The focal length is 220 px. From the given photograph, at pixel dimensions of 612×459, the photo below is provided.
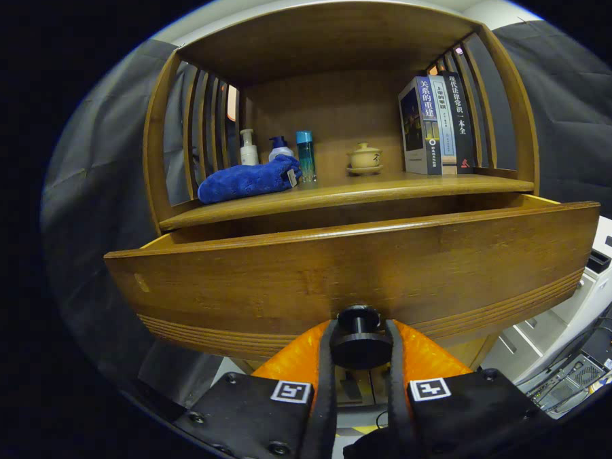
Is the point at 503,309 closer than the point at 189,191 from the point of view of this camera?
Yes

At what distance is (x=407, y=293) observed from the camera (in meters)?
0.14

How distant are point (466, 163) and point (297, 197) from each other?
1.157ft

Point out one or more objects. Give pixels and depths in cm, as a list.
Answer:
- drawer (356, 275): 13.6 cm
- small lidded cup (365, 159): 47.3 cm
- blue cloth (247, 180): 37.0 cm
- pump bottle (278, 147): 53.6 cm
- countertop (389, 186): 25.4 cm
- teal bottle (306, 156): 53.3 cm

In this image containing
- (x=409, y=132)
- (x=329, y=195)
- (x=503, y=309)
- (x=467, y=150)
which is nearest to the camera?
(x=503, y=309)

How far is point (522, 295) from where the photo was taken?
0.12 m

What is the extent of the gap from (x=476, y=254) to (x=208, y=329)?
23.7 cm

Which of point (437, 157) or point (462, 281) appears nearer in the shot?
point (462, 281)

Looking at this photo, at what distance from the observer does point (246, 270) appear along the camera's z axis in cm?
14.7

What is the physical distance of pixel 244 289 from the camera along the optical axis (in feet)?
0.50

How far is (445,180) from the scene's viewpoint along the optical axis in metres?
0.27

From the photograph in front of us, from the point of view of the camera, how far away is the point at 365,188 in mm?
260

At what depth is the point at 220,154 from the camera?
485 mm

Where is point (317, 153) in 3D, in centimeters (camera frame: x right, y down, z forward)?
(2.3, -23.7, 57.9)

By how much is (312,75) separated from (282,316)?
0.68 metres

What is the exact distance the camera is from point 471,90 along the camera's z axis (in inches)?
10.67

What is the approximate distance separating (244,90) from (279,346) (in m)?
0.73

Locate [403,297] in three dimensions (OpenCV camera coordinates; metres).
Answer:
(0.066, 0.055, 0.136)
